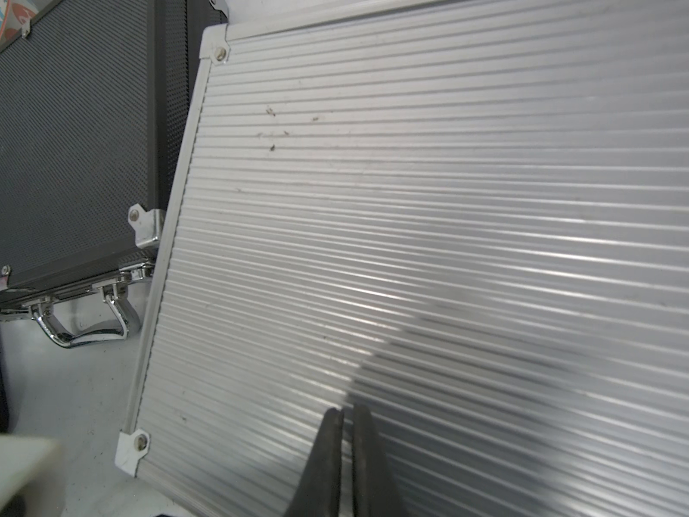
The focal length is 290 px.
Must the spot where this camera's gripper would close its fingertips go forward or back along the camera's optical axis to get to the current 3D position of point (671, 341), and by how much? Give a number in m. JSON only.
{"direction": "back", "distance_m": 0.021}

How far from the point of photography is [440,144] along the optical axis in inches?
3.98

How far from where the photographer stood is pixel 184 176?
14.3 centimetres

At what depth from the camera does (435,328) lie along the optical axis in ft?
0.31

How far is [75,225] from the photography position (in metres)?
0.18

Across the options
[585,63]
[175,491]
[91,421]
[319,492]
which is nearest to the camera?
[319,492]

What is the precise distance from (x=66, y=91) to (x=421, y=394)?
0.28m

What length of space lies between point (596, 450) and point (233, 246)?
0.14 m

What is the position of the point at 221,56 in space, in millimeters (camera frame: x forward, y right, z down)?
(145, -61, -94)

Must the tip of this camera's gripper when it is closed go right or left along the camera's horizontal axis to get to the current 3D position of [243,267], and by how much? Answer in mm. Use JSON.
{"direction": "left", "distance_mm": 45}

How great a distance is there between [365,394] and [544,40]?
12.6 centimetres

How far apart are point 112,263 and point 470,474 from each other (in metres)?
0.20

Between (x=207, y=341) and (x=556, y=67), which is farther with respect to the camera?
(x=207, y=341)

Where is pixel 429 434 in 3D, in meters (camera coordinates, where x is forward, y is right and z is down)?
(0.092, 0.027, 0.052)

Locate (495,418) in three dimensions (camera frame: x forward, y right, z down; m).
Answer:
(0.086, 0.045, 0.045)

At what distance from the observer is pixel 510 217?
9.0 centimetres

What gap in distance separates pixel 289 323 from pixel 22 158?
25.0 cm

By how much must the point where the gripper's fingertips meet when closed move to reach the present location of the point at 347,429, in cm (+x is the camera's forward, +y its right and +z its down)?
(0.3, -0.1, 0.3)

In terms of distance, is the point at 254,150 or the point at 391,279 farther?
the point at 254,150

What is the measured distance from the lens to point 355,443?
0.259ft

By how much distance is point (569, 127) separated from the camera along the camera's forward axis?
87mm

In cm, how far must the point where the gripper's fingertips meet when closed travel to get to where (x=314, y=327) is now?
3.3

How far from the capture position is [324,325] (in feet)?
0.36

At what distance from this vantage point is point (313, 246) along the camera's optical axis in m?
0.11

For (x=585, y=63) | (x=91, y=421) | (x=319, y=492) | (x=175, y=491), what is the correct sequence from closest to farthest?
1. (x=319, y=492)
2. (x=585, y=63)
3. (x=175, y=491)
4. (x=91, y=421)

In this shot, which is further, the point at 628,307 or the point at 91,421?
the point at 91,421

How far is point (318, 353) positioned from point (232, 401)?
0.140 feet
